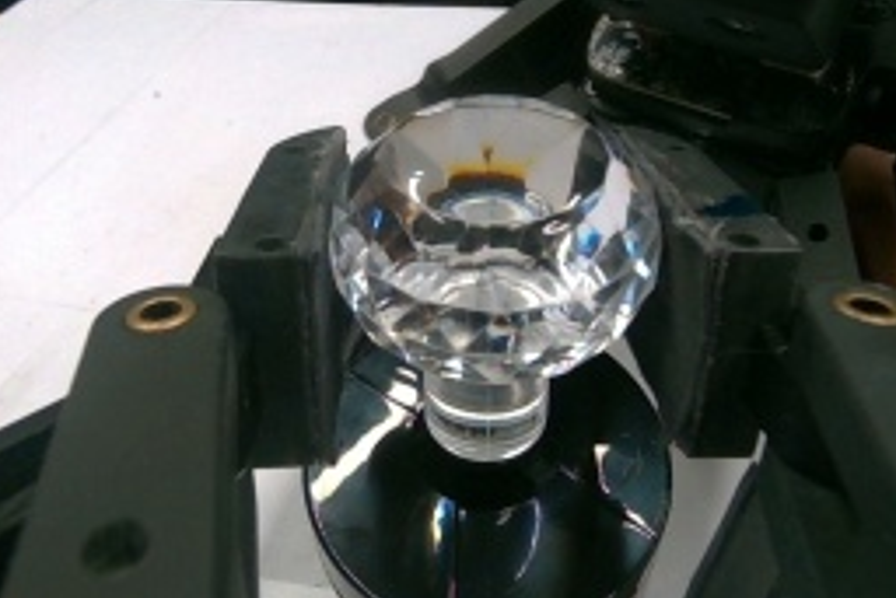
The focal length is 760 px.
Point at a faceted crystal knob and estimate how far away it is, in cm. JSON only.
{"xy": [495, 222], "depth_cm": 8.0}
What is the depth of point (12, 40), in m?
0.469
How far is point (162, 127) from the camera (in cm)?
38.0
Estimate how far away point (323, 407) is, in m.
0.083
